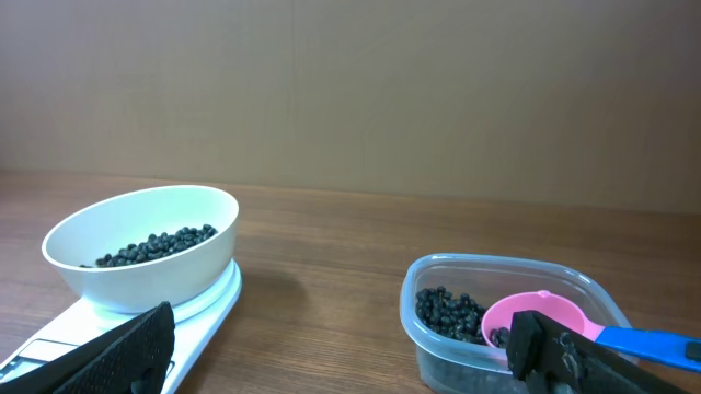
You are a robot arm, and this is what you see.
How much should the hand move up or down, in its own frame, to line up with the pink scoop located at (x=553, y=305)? down: 12.2 centimetres
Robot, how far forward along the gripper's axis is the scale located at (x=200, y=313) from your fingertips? 18.3 centimetres
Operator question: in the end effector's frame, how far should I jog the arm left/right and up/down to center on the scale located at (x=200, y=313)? left: 13.8 centimetres and down: 16.7 centimetres
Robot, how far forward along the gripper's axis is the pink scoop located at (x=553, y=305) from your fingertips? 14.5 centimetres
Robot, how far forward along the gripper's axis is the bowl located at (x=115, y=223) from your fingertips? 26.3 centimetres
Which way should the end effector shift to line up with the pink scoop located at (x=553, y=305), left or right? right
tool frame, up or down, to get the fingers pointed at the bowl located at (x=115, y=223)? down
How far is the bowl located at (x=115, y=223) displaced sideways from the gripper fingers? left: 25.4 centimetres
